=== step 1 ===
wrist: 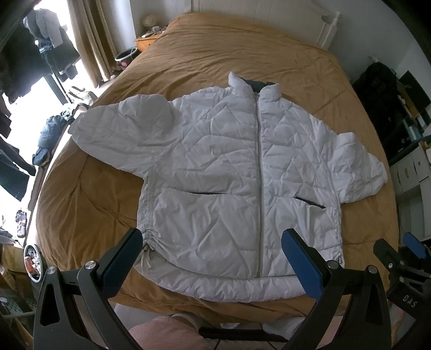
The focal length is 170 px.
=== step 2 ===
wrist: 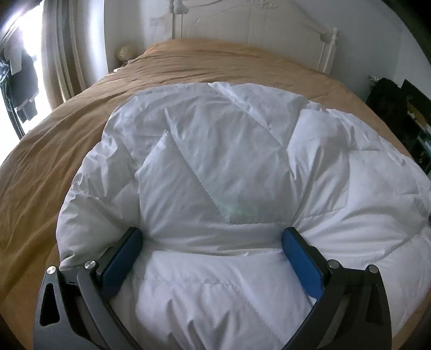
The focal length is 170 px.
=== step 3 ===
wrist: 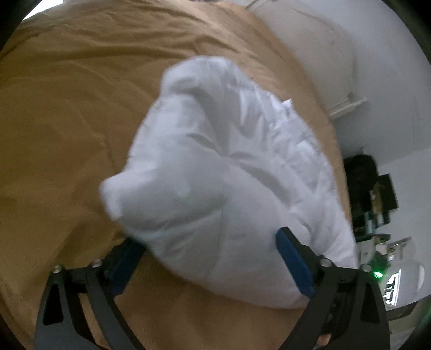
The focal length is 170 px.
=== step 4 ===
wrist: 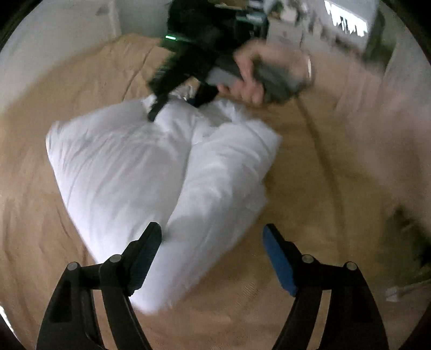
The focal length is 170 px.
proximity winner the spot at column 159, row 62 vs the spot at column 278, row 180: the spot at column 278, row 180
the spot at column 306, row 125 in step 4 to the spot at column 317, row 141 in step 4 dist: 53mm
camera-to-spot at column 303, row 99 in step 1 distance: 605mm
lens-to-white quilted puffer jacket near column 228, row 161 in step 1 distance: 441mm
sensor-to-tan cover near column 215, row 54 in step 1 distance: 715mm
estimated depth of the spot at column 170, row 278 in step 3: 124mm
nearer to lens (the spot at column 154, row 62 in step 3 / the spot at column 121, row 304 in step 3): the spot at column 121, row 304 in step 3
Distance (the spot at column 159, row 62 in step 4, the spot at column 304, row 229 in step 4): 737mm
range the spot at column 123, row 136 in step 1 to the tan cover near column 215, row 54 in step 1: 676mm
